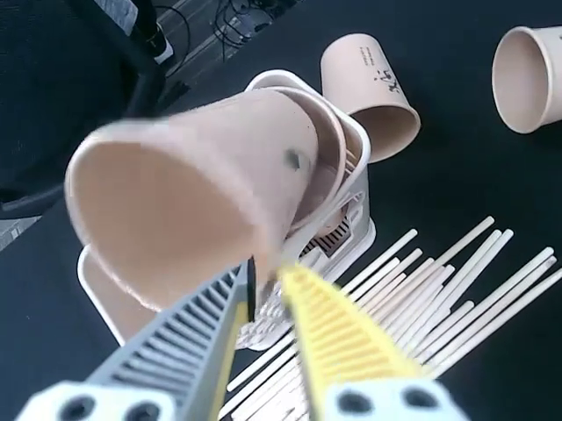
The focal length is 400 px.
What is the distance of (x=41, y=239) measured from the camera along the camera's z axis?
0.41 m

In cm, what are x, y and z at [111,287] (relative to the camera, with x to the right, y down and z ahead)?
(-8.5, 4.4, 21.4)

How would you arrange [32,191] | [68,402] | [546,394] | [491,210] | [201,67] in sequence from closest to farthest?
[68,402]
[546,394]
[491,210]
[32,191]
[201,67]

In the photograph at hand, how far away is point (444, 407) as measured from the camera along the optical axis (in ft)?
0.24

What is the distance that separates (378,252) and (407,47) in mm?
189

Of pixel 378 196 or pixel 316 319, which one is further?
pixel 378 196

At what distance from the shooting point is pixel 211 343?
0.307ft

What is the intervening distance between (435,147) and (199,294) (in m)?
0.28

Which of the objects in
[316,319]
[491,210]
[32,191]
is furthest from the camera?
[32,191]

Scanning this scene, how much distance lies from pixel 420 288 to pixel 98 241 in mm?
228

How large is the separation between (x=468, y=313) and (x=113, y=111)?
722mm

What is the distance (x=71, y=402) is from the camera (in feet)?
0.24

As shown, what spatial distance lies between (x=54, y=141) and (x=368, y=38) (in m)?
0.61

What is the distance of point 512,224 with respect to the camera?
29.9cm

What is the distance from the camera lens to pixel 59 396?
2.88 inches

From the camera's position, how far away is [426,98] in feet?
1.13

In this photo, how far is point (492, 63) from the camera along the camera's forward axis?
33.7 centimetres

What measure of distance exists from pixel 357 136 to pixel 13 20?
620 mm

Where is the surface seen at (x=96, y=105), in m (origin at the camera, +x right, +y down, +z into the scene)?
(-0.326, -0.185, 0.745)

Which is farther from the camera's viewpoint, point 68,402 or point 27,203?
point 27,203

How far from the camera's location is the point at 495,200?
0.31m

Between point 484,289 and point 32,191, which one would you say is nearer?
point 484,289

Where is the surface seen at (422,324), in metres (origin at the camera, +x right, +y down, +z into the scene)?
(0.109, 0.086, 0.290)
